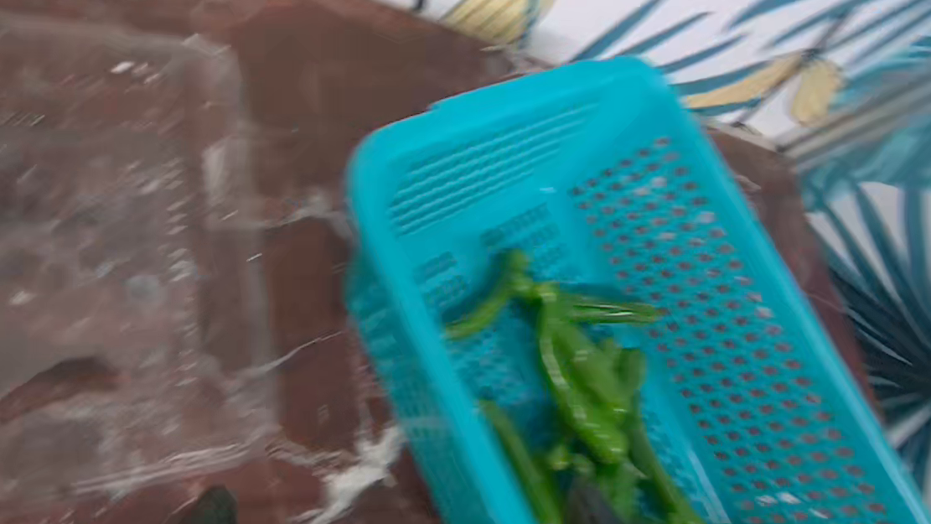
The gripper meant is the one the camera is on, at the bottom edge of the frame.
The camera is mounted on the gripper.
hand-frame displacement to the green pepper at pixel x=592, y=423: Right 112 mm; down 172 mm; forward 168 mm.
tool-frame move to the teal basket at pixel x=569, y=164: Right 128 mm; down 87 mm; forward 316 mm.
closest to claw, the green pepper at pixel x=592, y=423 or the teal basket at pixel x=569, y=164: The green pepper.
